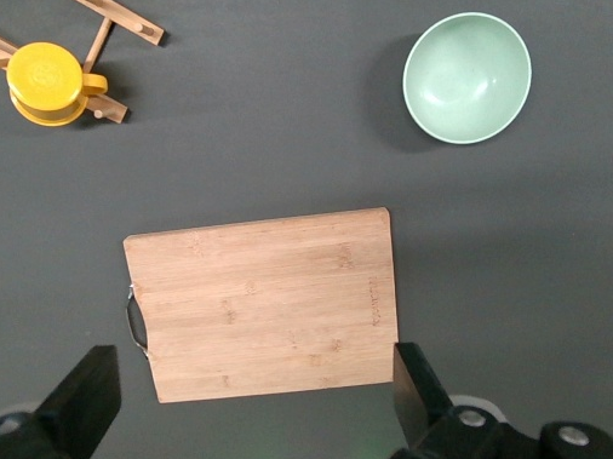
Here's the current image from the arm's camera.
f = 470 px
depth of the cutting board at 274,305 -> 59.9cm
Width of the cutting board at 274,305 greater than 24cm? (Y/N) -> Y
